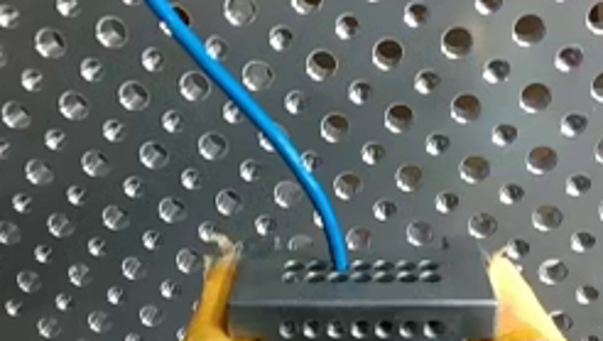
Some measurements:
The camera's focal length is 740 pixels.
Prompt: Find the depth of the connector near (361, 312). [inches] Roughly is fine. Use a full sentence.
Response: Seen from the camera, the connector near (361, 312) lies at a depth of 4 inches.

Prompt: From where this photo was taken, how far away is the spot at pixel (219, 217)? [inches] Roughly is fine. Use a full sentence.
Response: The spot at pixel (219, 217) is at a depth of 10 inches.

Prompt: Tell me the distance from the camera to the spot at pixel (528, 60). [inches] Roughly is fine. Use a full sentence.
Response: Measured from the camera, the spot at pixel (528, 60) is 8 inches away.

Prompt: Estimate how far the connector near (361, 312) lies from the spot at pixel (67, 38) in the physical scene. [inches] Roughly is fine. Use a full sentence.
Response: The estimated distance from the connector near (361, 312) to the spot at pixel (67, 38) is 6 inches.

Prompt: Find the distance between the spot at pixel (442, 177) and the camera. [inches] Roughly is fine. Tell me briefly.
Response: The spot at pixel (442, 177) sits 9 inches from the camera.

